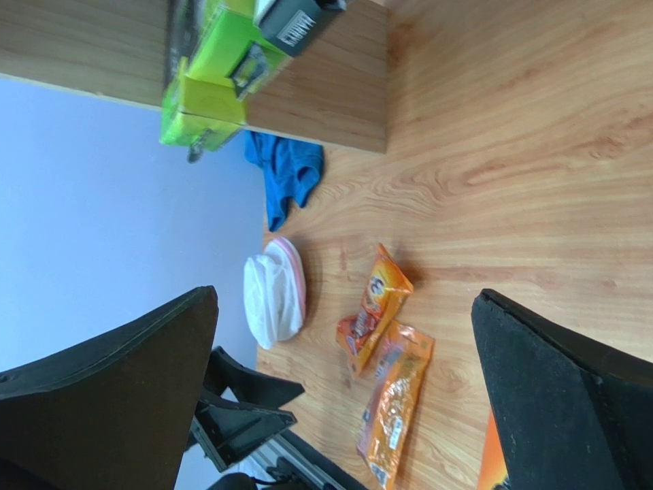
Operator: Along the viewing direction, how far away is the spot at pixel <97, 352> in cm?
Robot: 9.1
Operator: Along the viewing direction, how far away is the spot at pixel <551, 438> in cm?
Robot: 8.8
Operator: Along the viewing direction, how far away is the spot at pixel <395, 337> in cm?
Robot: 50.6
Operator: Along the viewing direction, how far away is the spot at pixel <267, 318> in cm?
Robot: 69.7
